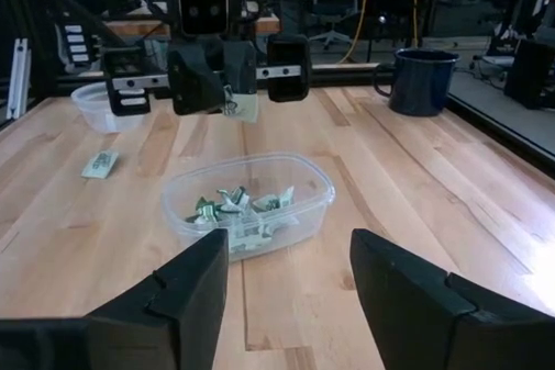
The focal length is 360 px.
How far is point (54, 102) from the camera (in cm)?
64.7
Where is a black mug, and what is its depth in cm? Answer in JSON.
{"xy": [423, 71], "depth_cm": 54.6}
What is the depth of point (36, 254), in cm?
30.8
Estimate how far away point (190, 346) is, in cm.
6.6
